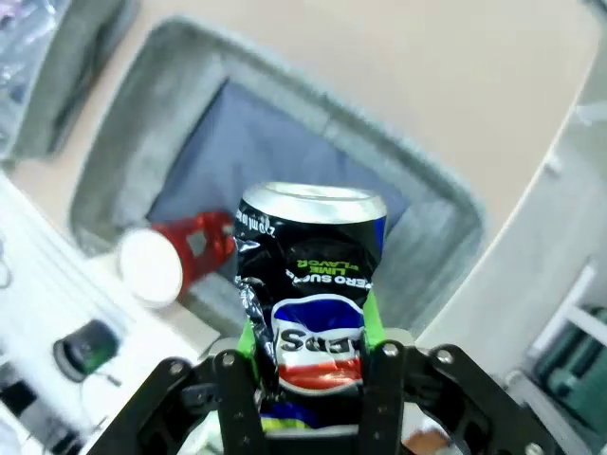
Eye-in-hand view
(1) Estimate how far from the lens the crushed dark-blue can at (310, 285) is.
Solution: 112 millimeters.
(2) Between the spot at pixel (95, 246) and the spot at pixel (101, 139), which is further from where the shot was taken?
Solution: The spot at pixel (95, 246).
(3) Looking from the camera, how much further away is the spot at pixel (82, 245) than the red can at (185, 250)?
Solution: 46 millimeters.
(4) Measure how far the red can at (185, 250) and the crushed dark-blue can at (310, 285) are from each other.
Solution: 126 millimeters.
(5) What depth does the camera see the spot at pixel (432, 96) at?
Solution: 240 millimeters.
